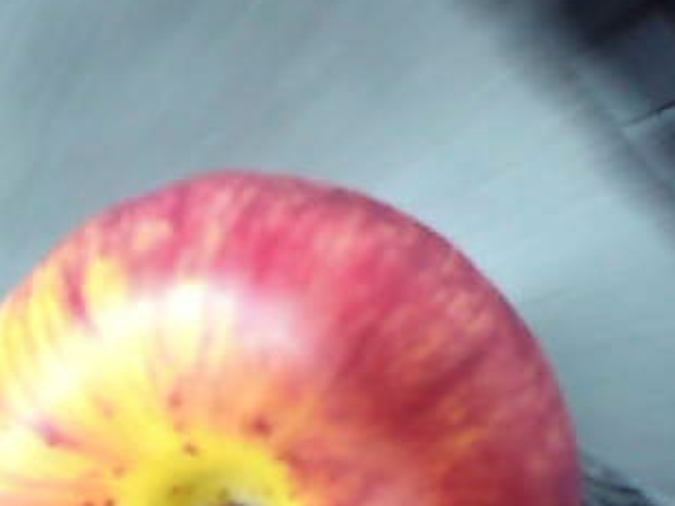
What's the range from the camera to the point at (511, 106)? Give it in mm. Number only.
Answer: 320
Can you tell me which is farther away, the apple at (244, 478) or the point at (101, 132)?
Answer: point at (101, 132)
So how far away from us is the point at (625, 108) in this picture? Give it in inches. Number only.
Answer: 12.6
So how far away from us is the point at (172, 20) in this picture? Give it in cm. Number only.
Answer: 31.9
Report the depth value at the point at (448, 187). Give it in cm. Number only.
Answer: 31.1
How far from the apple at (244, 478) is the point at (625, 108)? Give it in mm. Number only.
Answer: 261
